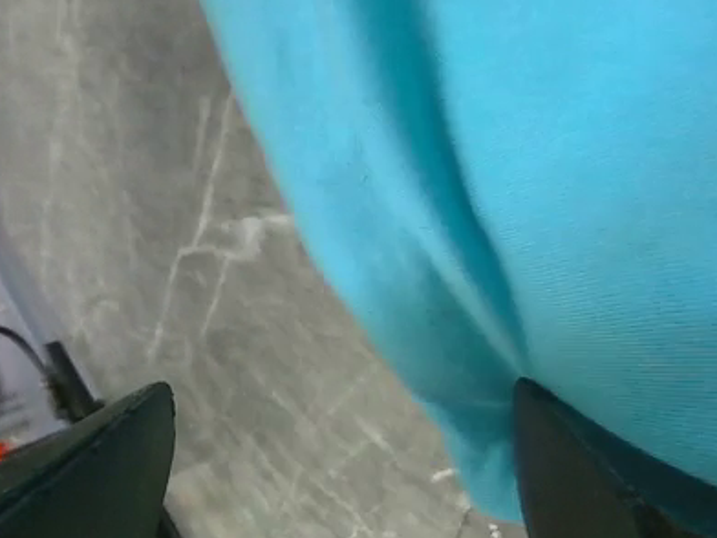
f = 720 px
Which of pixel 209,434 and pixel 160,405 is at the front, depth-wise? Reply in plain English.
Of pixel 209,434 and pixel 160,405, the one in front from the camera's view is pixel 160,405.
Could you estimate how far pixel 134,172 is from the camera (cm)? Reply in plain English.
The estimated depth of pixel 134,172 from the camera is 31.4 cm.
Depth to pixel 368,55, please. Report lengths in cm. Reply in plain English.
The range from the camera to pixel 368,55 is 14.2 cm.
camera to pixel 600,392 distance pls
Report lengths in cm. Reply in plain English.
The distance from the camera to pixel 600,392 comes out to 12.5 cm.
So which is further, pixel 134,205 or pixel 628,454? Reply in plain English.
When pixel 134,205 and pixel 628,454 are compared by camera distance, the farther is pixel 134,205.
